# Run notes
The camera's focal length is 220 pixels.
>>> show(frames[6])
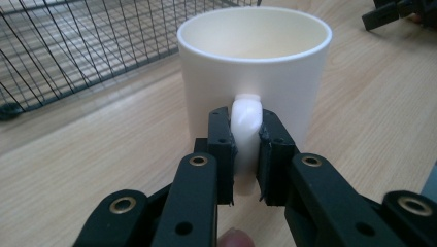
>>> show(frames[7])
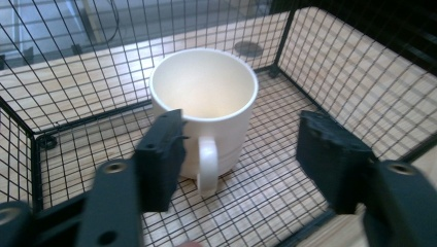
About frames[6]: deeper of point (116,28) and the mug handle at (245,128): Point (116,28).
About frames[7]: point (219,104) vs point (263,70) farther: Point (263,70).
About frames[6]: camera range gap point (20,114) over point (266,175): 4 in.
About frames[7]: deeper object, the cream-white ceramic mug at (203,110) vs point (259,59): Point (259,59).
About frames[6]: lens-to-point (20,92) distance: 8 in.
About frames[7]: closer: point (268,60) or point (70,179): Point (70,179).
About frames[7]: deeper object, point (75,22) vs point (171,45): Point (75,22).
